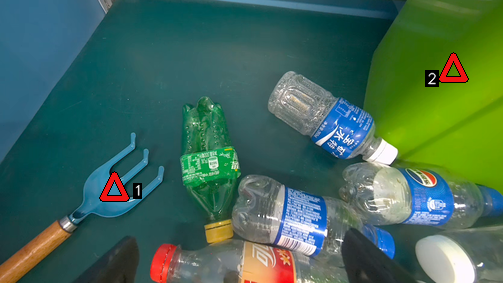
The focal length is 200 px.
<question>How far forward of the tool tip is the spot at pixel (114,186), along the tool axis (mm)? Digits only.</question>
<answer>132</answer>
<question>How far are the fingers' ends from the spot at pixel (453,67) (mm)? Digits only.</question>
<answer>217</answer>
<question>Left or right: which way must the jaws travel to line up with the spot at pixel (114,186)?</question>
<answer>left</answer>
